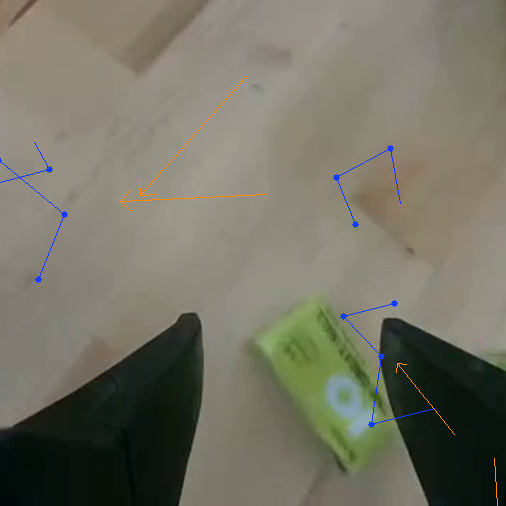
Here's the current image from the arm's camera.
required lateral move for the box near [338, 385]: Right.
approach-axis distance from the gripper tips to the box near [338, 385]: 4.1cm.
